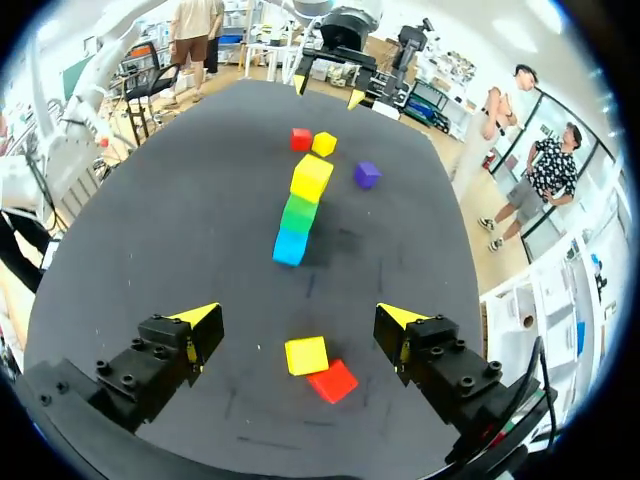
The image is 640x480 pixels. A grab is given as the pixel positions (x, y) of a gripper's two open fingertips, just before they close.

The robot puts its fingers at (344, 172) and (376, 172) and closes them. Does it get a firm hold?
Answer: Yes

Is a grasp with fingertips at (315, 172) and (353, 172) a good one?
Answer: No

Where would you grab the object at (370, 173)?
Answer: [[348, 169], [381, 186]]

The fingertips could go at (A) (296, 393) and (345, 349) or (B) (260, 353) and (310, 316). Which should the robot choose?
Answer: A

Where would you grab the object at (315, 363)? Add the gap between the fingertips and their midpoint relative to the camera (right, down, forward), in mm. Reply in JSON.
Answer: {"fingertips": [[288, 387], [338, 348]], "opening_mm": 60, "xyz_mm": [6, 122, 164]}

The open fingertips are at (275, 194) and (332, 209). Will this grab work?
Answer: Yes

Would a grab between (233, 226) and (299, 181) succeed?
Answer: No

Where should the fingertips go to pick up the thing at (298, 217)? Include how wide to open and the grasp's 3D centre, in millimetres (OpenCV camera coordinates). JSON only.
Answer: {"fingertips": [[276, 188], [332, 208]], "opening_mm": 58, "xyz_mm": [-3, -35, 205]}

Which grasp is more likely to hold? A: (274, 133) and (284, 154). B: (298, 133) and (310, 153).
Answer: B

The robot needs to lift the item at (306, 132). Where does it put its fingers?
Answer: [[287, 136], [307, 151]]

